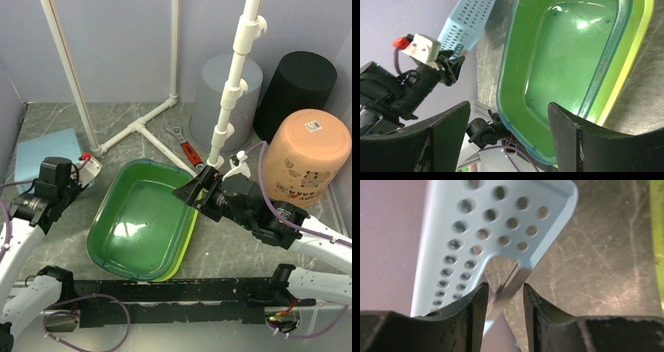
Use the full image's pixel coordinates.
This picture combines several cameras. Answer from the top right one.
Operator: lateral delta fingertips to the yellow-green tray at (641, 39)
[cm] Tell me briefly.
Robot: Probably 16.3 cm right.
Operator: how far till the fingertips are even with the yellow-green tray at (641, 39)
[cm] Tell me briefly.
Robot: 8.6 cm forward.
